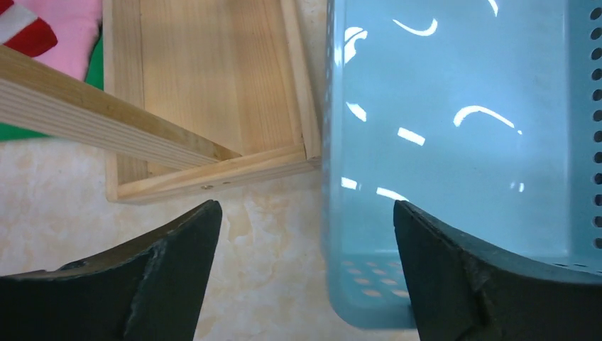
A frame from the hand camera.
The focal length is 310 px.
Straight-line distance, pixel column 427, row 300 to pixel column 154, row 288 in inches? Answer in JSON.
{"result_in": 3.5}
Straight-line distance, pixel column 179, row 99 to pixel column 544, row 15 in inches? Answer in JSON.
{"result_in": 14.6}
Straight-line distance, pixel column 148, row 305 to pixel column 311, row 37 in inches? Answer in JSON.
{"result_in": 13.4}
